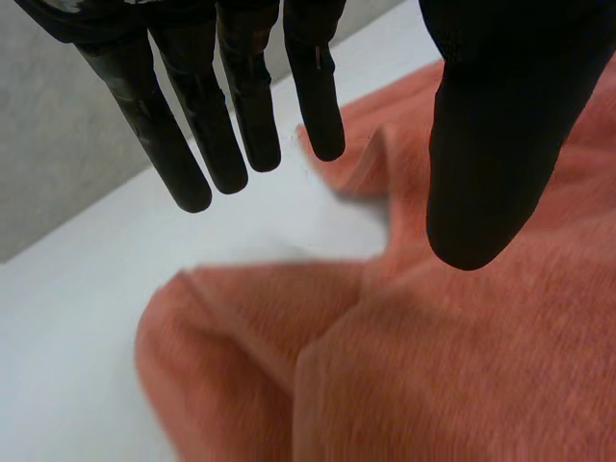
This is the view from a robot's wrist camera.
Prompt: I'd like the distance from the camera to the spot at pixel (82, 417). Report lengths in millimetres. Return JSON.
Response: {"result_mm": 247}

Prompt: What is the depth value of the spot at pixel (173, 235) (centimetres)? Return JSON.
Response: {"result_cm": 39.2}

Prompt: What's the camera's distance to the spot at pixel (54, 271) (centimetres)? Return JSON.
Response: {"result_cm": 43.8}

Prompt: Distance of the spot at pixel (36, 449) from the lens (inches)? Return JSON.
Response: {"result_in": 9.5}

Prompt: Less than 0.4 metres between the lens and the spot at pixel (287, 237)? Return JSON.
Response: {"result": true}

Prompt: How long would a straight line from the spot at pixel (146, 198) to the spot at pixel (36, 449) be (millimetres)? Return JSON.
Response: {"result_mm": 316}

